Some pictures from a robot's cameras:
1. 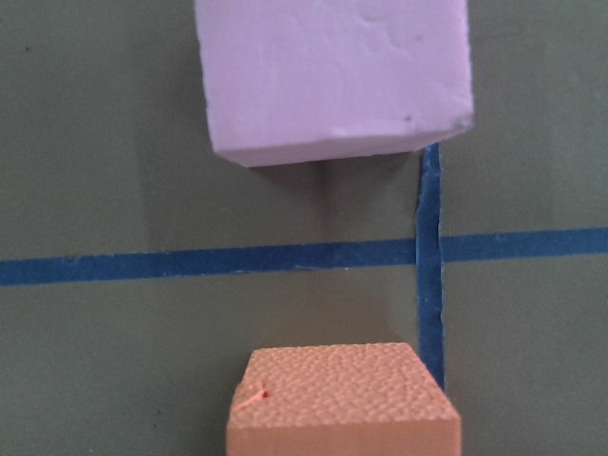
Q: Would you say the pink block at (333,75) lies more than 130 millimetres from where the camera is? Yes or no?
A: No.
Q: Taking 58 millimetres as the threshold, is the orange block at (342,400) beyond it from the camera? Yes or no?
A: Yes.
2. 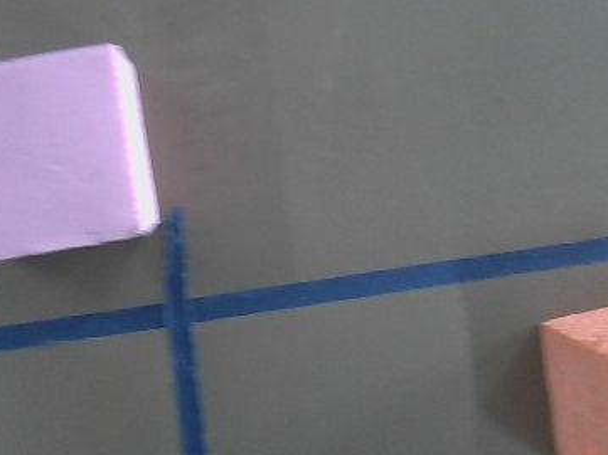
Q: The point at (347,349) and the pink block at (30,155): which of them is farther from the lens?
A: The point at (347,349).
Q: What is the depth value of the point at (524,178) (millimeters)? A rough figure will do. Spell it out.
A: Three hundred fifteen millimetres.
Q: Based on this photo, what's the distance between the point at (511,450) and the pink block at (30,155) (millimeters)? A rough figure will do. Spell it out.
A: Two hundred twenty millimetres.
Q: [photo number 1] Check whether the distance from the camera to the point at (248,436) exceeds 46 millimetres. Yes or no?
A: Yes.
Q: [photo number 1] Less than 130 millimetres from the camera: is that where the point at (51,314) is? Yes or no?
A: No.
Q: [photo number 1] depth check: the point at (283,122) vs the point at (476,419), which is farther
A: The point at (476,419).
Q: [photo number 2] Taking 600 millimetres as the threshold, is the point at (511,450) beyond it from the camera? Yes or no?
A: No.
